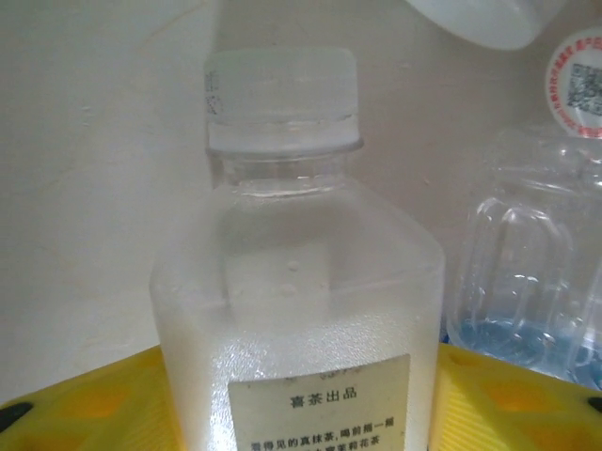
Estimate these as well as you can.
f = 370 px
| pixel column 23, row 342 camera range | 11.3 cm |
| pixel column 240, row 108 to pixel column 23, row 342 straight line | 10.0 cm |
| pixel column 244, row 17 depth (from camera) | 9.4 cm |
